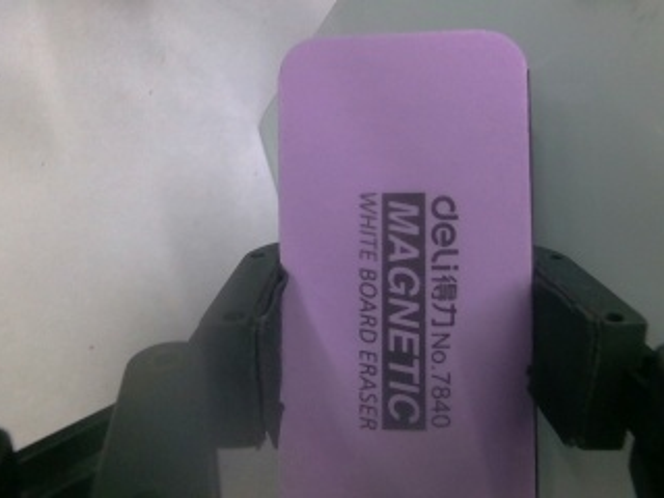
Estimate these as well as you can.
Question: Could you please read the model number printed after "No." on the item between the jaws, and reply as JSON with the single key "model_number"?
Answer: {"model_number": "7840"}

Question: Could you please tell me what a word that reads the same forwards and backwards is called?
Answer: A word that reads the same forwards and backwards is called a palindrome.

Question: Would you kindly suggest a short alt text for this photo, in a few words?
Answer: Purple magnetic whiteboard eraser between gripper jaws

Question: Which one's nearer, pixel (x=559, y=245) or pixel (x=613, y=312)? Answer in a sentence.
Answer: Comparing pixel (x=559, y=245) and pixel (x=613, y=312), the smaller distance from the camera belongs to pixel (x=613, y=312).

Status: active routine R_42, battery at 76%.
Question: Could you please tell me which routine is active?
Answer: The active routine is R_42.

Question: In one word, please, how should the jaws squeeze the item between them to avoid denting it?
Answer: Gently

